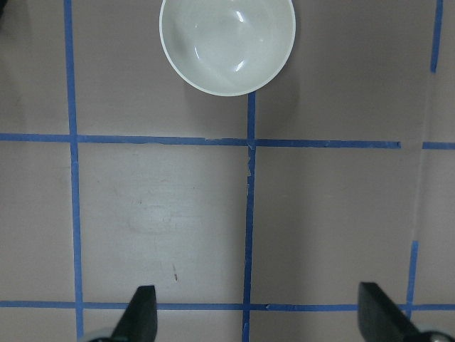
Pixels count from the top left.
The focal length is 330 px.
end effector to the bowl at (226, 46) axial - 0.294 m
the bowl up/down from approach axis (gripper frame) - up: 0.189 m
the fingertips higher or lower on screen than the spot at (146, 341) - higher
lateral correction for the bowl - left: 0.019 m
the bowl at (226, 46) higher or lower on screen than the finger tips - higher
